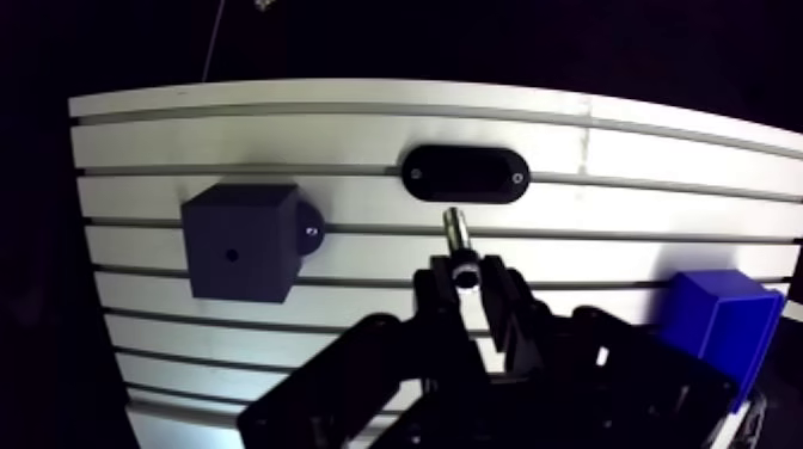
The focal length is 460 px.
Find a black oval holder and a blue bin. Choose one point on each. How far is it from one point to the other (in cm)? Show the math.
Black oval holder: at (466, 174), depth ≈ 35.2 cm
Blue bin: at (723, 318), depth ≈ 39.8 cm
Gap in the image plane ≈ 34.2 cm
Depth gap = 39.8 − 35.2 = 4.6 cm
Distance = √(gap in the image plane² + depth gap²) = √(34.2² + 4.6²) = 34.5 cm
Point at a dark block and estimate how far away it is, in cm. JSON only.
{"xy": [239, 239], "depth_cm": 31.4}
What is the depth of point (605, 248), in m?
0.39
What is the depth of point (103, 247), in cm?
39.6
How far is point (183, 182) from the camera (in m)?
0.37
